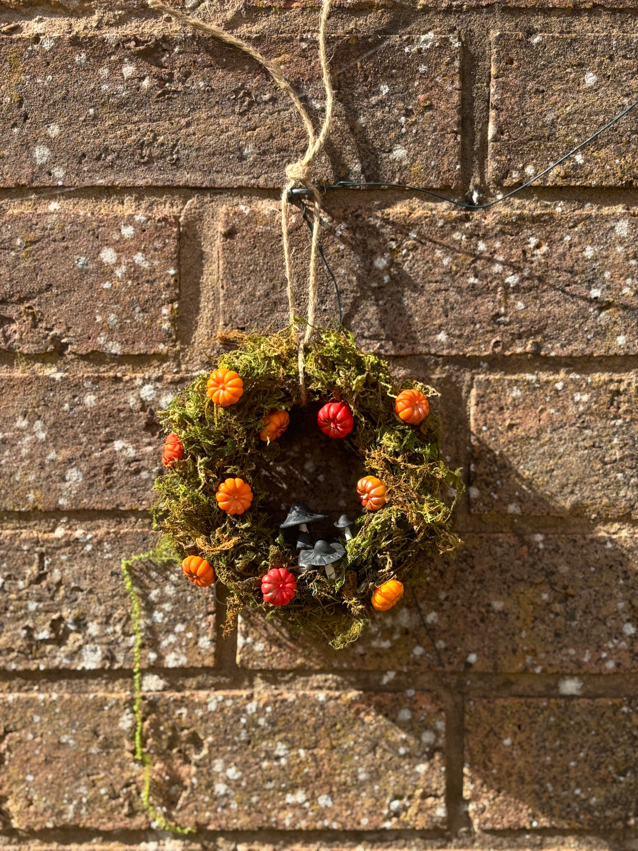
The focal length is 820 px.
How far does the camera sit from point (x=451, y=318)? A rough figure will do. 41 centimetres
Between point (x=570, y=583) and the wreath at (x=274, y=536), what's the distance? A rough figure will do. 15 centimetres
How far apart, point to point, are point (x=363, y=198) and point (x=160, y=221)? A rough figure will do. 10 centimetres
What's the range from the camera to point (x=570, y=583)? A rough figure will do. 42 centimetres
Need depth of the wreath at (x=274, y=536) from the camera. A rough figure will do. 39 centimetres
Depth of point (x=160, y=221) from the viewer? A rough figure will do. 41 centimetres
